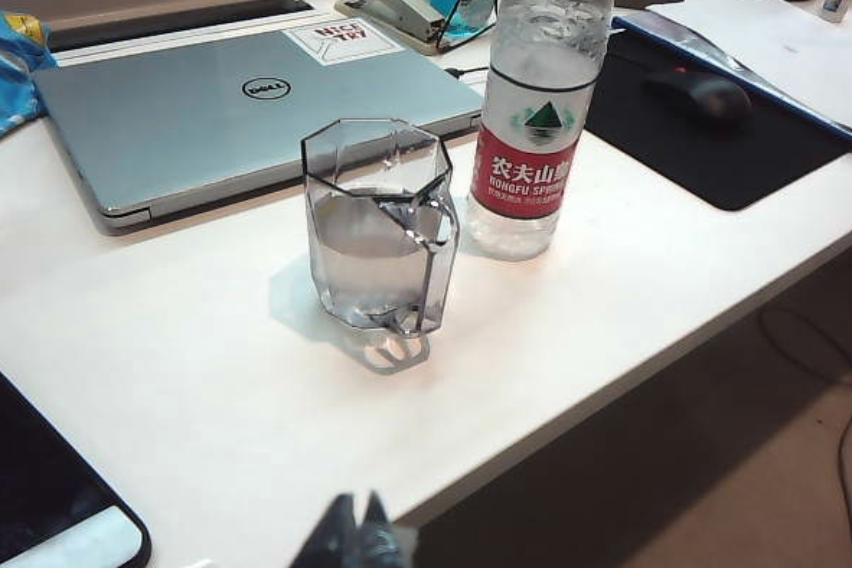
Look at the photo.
Query: Sideways distance, fingertips to the bottle located at column 555, row 12?
(1) 76 mm to the right
(2) 76 mm to the left
Result: (1) 76 mm to the right
Query: Which vertical way does the arm shift, in its camera's picture, to aim straight at the bottle located at column 555, row 12?
(1) down
(2) up
Result: (2) up
